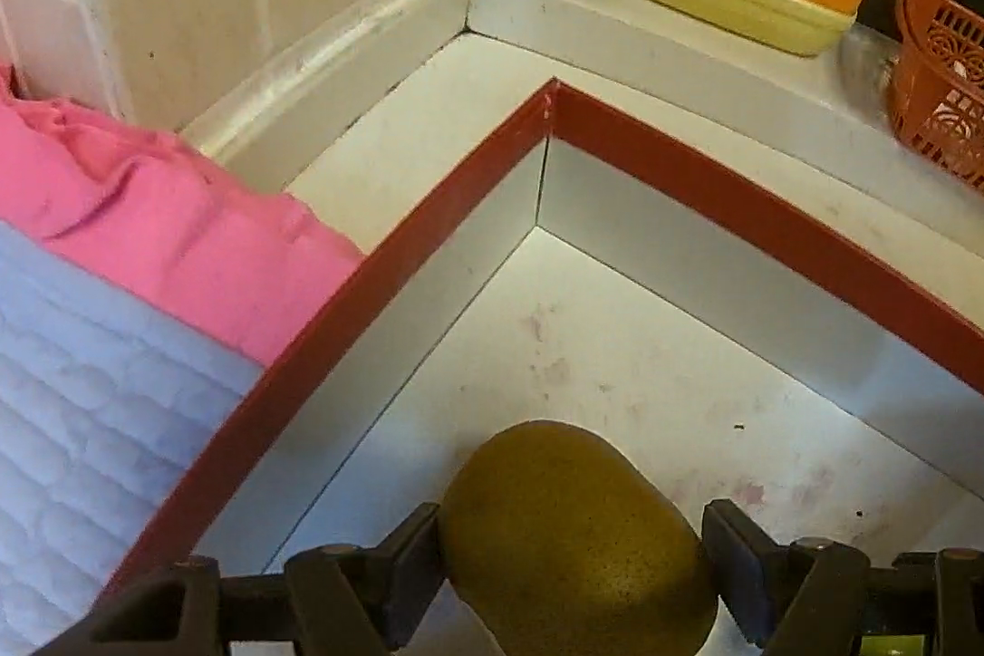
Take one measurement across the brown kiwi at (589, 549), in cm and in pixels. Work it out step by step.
Real size ≈ 4.3 cm
Endpoints: (488, 629), (661, 494)
Size in pixels = √((661 - 488)² + (629 - 494)²) = 219 px
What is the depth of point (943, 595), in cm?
7.5
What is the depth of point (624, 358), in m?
0.213
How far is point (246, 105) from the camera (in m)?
0.242
